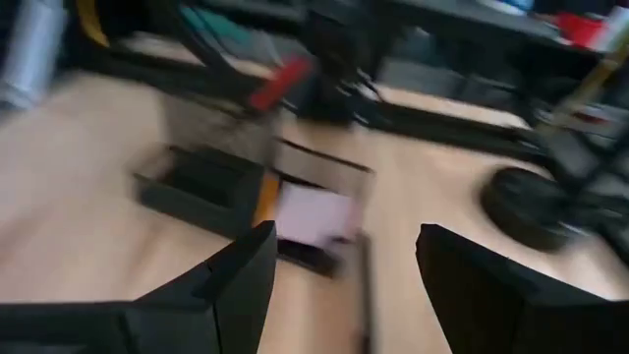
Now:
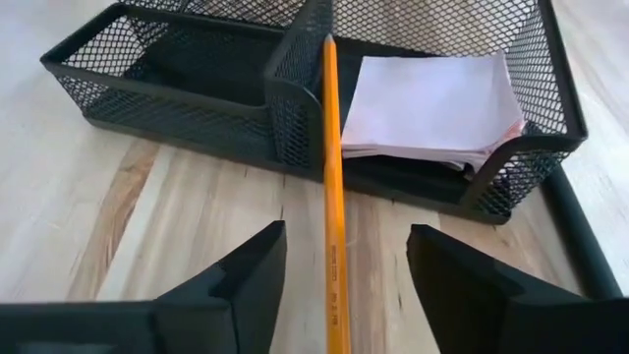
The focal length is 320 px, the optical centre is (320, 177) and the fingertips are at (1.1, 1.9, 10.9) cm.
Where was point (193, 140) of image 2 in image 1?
[191, 218]
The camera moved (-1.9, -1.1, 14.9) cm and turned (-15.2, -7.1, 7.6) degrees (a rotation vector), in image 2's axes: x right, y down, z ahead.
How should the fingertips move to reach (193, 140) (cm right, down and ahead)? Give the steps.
In image 1: (191, 218)
Lens distortion: small
With the camera's turn undone = (191, 218) rotated by (15.2, 7.1, -7.6) degrees = (236, 146)
Disparity in x = 236 - 193 = 43 px
Pixels from centre = 236 - 320 = -84 px
Depth = (focal length * move right - pixels from centre * move ahead) / disparity = (320 * (-1.9) - (-84) * 14.9) / 43 = (-608 - (-1251.6)) / 43 = 643.6 / 43 = 15.0 cm
Right of the camera = (x - centre x) * depth / focal length = (193 - 320) * 15.0 / 320 = -6.0 cm
Down from the camera = (y - centre y) * depth / focal length = (140 - 177) * 15.0 / 320 = -1.7 cm
Offset = (right, down, depth) - fingertips = (-6.0, -1.7, 15.0) - (1.1, 1.9, 10.9) = (-7.1, -3.6, 4.1) cm
Between the fingers? no
